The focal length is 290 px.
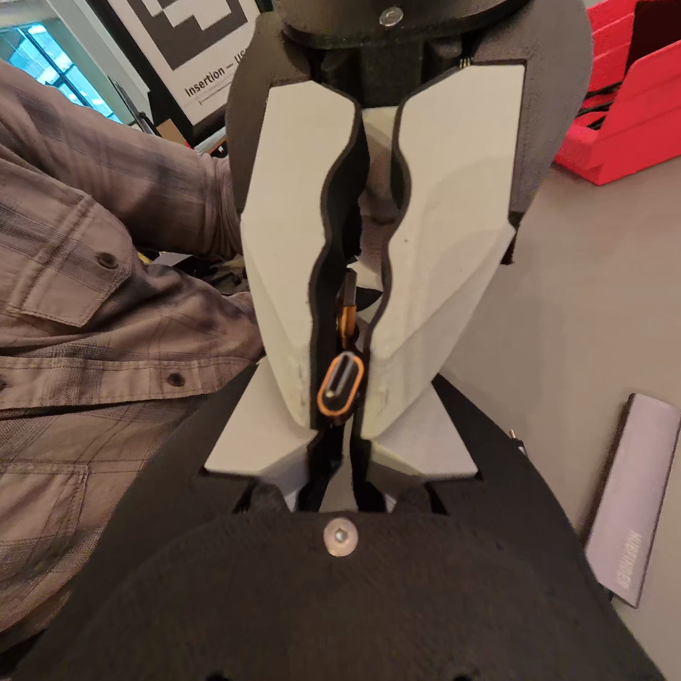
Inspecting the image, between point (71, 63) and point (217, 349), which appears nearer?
point (217, 349)

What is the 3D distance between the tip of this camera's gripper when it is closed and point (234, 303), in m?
0.236

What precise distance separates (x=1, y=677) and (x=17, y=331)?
0.822 feet

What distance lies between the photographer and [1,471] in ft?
0.511

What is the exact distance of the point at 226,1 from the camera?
447mm

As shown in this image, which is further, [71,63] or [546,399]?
[71,63]

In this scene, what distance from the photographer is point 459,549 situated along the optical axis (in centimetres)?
4.8

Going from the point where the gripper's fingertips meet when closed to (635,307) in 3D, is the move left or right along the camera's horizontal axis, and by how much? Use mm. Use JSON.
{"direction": "right", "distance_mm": 212}

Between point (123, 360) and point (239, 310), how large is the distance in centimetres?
14.4

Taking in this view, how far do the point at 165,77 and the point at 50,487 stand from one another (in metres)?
0.593

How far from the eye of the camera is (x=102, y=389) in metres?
0.192

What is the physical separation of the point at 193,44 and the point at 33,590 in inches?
26.83

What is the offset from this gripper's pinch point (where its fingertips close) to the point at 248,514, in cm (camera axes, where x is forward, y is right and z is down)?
(-9.9, -1.7, 4.8)

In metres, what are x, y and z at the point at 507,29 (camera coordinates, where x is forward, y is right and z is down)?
(0.068, 0.040, -0.074)

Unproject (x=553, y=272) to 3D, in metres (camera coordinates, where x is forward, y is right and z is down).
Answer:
(0.252, 0.187, -0.060)

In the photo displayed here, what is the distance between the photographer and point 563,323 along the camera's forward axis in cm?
21.9

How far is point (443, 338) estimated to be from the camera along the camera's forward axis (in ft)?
0.201

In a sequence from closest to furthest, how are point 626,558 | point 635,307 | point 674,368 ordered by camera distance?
point 626,558 → point 674,368 → point 635,307

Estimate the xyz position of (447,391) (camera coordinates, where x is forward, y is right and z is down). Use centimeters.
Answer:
(8.6, 3.2, 1.5)

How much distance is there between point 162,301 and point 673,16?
0.594 meters

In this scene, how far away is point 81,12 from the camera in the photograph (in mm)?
3540

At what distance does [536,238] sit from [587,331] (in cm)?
12.3

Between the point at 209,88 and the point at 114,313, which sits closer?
the point at 114,313

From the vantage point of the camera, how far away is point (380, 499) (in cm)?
19.1

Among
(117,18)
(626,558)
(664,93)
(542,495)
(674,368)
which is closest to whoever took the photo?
(542,495)

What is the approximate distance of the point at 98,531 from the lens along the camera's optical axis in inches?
7.37

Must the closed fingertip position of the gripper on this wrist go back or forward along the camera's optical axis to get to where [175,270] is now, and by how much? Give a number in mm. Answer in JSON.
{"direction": "forward", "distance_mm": 177}
